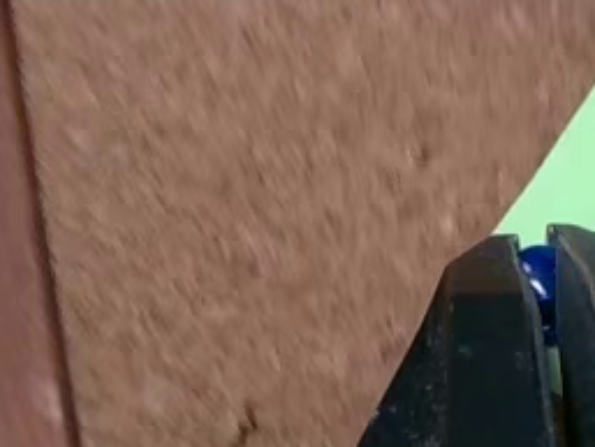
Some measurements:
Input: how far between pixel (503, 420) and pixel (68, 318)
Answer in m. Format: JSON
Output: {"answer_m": 0.066}
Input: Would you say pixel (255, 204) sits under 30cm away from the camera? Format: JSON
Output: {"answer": true}
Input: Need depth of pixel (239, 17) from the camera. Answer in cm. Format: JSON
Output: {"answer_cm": 13.6}
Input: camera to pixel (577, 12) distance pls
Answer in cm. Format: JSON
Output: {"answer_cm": 13.0}
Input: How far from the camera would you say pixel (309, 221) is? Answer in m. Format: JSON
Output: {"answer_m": 0.119}
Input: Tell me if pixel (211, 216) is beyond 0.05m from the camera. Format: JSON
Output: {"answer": true}
